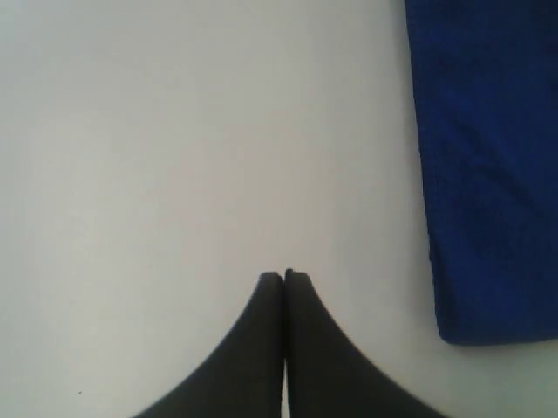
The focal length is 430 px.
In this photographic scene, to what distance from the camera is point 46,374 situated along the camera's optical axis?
0.218 meters

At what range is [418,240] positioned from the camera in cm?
24.2

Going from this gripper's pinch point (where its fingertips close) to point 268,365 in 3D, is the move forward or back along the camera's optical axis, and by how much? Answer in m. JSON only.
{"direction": "back", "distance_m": 0.046}

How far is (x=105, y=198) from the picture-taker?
0.224 metres

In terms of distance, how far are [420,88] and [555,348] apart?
168 millimetres

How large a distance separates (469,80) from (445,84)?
1.3cm

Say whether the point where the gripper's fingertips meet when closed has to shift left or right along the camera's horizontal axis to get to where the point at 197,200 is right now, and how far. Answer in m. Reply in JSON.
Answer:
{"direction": "left", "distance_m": 0.044}

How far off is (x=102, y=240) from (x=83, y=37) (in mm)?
106

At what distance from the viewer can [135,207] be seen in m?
0.225

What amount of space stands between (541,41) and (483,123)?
53mm

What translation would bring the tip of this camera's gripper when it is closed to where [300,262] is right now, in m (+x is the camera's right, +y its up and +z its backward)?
(0.011, -0.008, -0.115)

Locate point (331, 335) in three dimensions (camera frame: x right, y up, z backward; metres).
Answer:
(0.010, -0.028, -0.083)

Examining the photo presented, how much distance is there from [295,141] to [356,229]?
5.9cm

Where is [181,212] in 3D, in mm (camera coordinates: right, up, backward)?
(-51, -12, -228)

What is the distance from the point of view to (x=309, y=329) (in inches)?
3.34

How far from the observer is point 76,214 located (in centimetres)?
22.2

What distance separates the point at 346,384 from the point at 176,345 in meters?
0.178

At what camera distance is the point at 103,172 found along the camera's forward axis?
8.82 inches

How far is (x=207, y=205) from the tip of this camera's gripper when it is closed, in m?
0.119

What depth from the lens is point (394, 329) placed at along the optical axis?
239mm

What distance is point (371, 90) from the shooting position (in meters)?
0.241

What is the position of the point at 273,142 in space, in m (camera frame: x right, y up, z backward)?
(-0.002, 0.026, -0.234)
